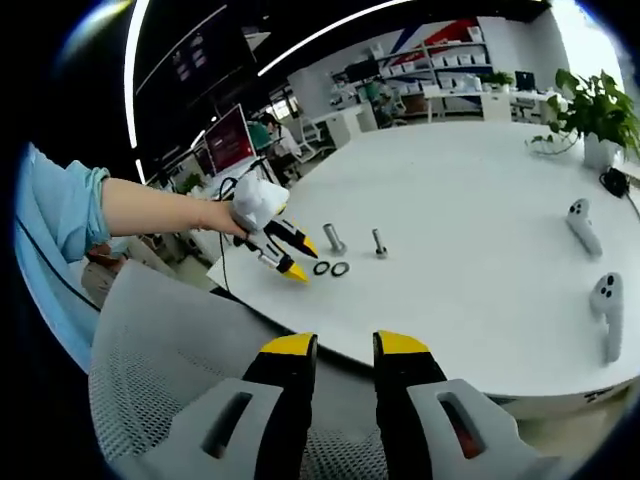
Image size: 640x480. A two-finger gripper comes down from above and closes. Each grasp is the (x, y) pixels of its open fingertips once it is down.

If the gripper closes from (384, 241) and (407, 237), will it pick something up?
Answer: No

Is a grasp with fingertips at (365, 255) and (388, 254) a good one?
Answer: No

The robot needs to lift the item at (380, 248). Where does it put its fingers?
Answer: [[368, 245], [390, 243]]

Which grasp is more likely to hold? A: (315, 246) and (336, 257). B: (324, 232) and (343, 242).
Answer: B

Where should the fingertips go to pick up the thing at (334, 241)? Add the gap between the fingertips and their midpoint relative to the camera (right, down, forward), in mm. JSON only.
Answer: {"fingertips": [[323, 239], [343, 237]], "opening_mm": 43, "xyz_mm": [-8, -2, 405]}

